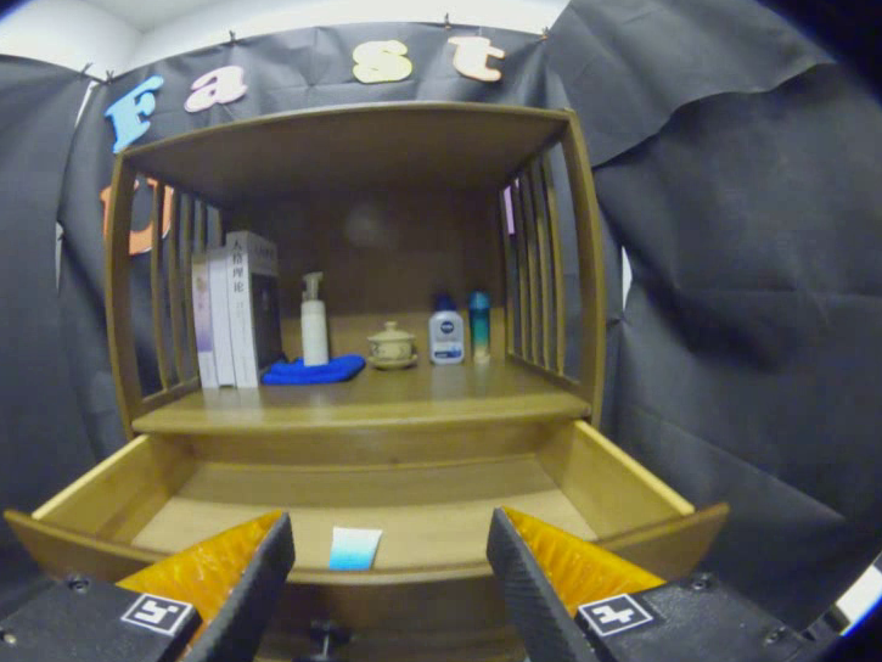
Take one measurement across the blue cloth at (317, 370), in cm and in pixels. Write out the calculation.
Actual size: about 16.8 cm
Endpoints: (261, 377), (364, 366)
Size in pixels = sqrt((364 - 261)^2 + (377 - 366)^2) = 104 px
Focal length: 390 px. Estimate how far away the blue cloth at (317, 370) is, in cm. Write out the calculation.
Distance = focal length * actual size / size in pixels = 390 * 16.8 / 104 = 63.0 cm
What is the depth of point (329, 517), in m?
0.39
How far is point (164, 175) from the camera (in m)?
0.41
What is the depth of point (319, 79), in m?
0.88
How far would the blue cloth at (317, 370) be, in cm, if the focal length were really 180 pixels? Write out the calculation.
Distance = focal length * actual size / size in pixels = 180 * 16.8 / 104 = 29.1 cm
